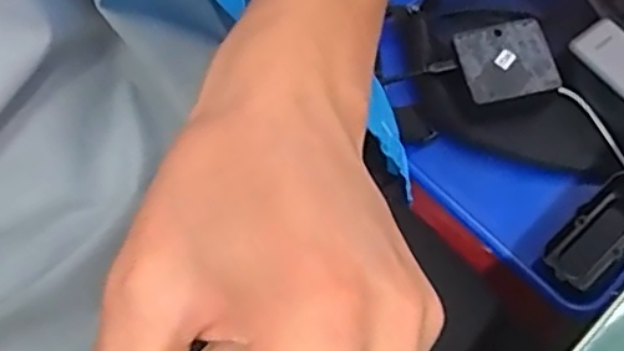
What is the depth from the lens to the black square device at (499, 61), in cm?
64.3
